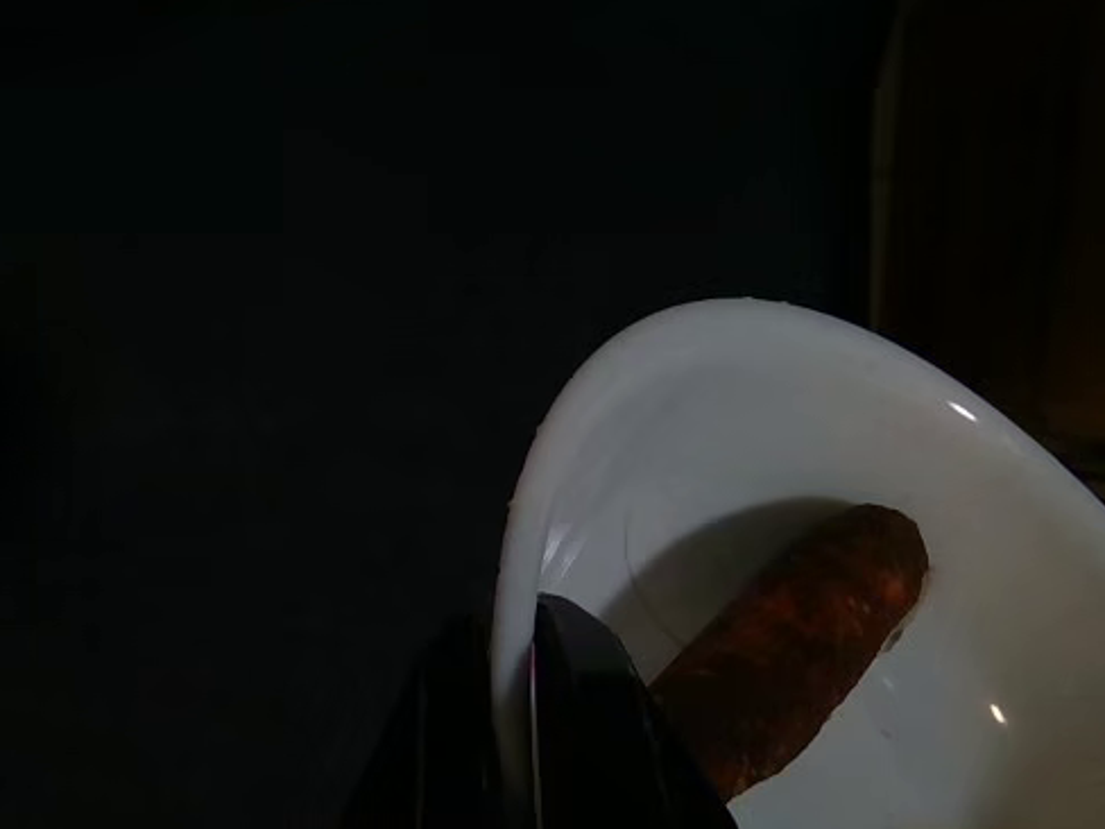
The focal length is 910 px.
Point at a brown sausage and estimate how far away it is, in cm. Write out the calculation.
Position in the image: (793, 637)
Opposite edges: (744, 586), (850, 692)
Apparent size = √((850 − 744)² + (692 − 586)²) = 150 px
Physical size ≈ 2.2 cm
Depth = focal length × physical size ÷ apparent size = 910 × 2.2 ÷ 150 = 13.3 cm
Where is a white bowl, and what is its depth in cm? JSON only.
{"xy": [972, 488], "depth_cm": 16.0}
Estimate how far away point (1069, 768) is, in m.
0.158
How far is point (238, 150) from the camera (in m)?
0.574
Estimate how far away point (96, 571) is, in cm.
56.7
